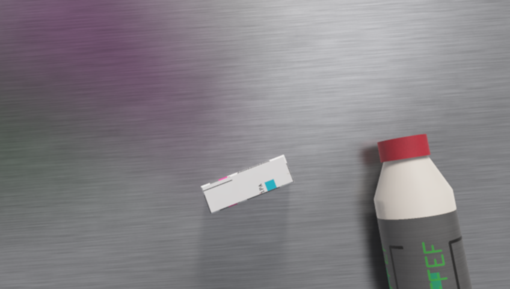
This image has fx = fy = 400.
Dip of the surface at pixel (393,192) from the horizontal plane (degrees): 52
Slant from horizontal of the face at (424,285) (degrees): 26
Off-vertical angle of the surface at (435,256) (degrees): 86
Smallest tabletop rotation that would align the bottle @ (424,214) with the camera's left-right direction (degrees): 81
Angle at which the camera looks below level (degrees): 85
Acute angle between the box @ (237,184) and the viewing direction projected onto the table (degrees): 71
